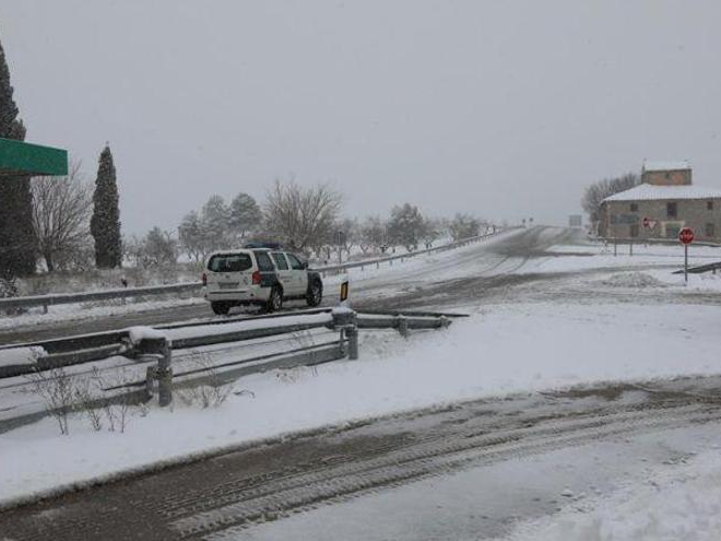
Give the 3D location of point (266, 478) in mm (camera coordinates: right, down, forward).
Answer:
(-807, 1773, 5384)

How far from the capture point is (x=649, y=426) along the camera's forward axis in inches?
278

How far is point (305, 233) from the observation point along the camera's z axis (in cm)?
3794

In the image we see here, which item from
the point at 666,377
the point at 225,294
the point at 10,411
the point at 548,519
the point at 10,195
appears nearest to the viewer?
the point at 548,519

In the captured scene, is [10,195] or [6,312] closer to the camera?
[6,312]

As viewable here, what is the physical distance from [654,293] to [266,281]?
1375 centimetres

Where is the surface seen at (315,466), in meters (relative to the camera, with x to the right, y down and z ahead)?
(-0.41, 1.78, 5.73)

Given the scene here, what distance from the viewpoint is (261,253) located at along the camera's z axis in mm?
17021

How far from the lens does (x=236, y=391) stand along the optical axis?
26.3 ft

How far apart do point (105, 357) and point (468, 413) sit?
4227 millimetres

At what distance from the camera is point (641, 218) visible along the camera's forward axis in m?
70.6

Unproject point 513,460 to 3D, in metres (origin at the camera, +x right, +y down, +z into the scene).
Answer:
(1.44, 1.78, 5.91)

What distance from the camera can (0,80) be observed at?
29062 millimetres

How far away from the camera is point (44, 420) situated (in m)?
6.38

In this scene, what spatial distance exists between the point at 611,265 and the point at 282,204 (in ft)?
63.8

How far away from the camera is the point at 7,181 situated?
28216 mm

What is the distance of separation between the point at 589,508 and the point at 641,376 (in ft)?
18.9

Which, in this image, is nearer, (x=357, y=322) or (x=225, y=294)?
(x=357, y=322)

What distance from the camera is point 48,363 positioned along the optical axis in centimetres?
615

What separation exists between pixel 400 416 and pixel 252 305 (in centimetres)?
1110

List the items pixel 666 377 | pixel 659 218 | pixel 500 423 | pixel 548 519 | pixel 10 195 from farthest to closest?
pixel 659 218
pixel 10 195
pixel 666 377
pixel 500 423
pixel 548 519

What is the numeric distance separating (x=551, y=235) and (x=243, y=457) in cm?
7492
